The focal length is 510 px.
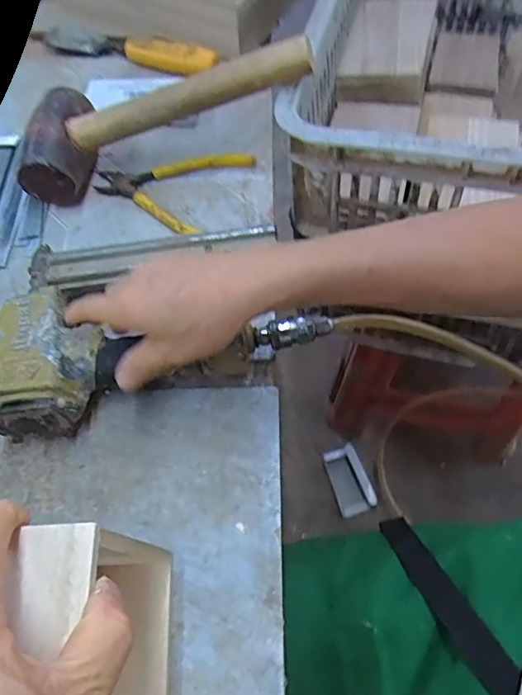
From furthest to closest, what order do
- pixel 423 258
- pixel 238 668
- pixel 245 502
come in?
pixel 245 502
pixel 238 668
pixel 423 258

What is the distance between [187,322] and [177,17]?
44.4 centimetres

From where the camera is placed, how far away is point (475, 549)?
404 mm

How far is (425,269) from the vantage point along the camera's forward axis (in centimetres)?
29.9

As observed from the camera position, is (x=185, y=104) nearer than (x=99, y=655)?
No

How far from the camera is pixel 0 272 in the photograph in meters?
0.48

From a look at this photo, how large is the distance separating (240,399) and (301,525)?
2.166 feet

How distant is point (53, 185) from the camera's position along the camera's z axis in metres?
0.48

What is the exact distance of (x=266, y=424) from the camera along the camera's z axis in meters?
0.40

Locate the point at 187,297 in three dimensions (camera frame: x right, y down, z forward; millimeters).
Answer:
(-42, -29, 298)

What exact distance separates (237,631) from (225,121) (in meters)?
0.47

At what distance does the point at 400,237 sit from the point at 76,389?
9.88 inches

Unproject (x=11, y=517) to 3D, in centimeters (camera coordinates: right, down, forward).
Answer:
(-10.2, 6.9, 21.0)

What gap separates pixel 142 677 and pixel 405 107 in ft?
1.85

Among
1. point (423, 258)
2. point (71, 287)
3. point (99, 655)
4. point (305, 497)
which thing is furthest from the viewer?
point (305, 497)

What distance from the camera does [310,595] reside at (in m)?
0.43

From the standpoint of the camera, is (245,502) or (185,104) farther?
(185,104)

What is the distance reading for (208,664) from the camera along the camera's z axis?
0.33 m

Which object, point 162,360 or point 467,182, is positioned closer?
point 162,360

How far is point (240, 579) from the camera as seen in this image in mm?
354

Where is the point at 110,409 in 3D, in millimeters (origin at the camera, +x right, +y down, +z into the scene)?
(-123, 51, 418)

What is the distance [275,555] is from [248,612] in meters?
0.04

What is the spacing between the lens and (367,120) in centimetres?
57.6
